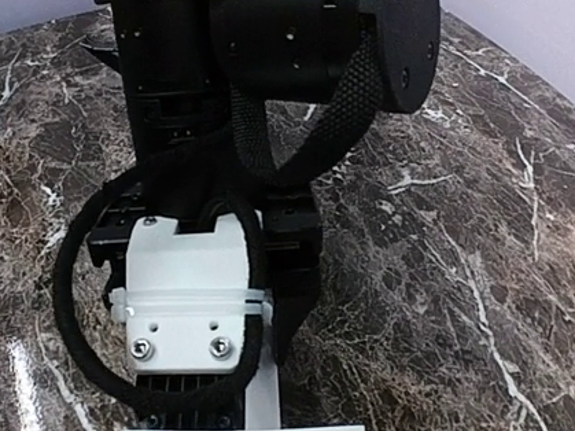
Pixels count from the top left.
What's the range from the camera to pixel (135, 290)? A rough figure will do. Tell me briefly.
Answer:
About 15 centimeters.
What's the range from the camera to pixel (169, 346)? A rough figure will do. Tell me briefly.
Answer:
14 centimeters, roughly.
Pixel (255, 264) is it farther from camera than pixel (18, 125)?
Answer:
No.
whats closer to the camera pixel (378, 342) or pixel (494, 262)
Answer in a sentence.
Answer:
It looks like pixel (378, 342) is nearer.
